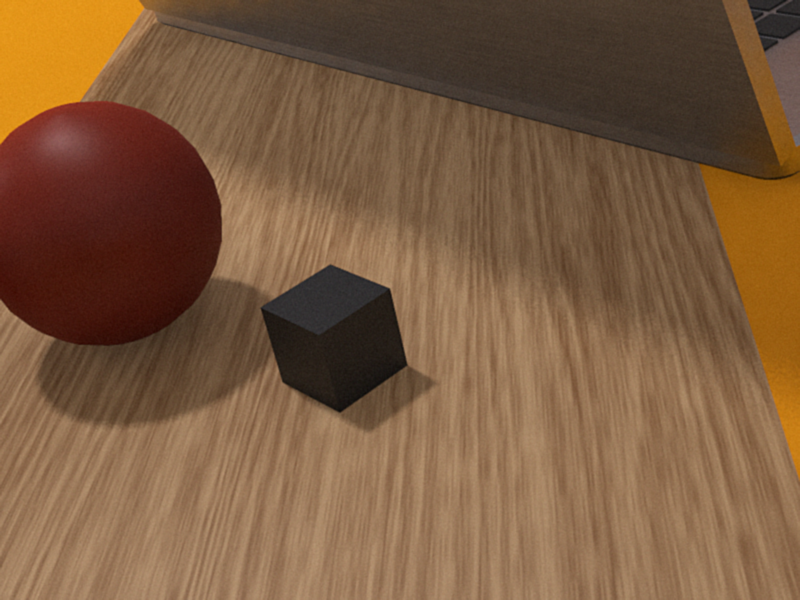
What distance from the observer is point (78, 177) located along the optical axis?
12.20 inches

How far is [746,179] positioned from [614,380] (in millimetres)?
101

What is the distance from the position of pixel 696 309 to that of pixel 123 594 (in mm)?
153

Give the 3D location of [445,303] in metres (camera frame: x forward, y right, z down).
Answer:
(0.337, 0.012, 0.001)

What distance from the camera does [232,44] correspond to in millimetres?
553

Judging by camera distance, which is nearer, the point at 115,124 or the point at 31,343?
the point at 115,124

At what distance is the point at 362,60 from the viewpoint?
1.576ft

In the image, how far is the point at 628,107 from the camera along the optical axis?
379 millimetres

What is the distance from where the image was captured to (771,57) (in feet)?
1.321

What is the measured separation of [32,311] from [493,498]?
0.134 metres

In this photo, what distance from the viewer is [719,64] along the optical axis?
33.2cm

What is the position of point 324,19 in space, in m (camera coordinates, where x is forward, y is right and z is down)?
(0.474, -0.029, -0.107)

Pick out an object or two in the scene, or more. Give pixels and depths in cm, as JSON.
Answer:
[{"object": "ball", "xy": [104, 223], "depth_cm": 31.0}]

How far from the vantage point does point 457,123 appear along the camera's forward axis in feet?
1.428

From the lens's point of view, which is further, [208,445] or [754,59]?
[754,59]

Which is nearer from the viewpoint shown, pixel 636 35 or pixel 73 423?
pixel 73 423

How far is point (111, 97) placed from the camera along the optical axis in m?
0.525

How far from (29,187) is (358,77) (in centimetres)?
20.4
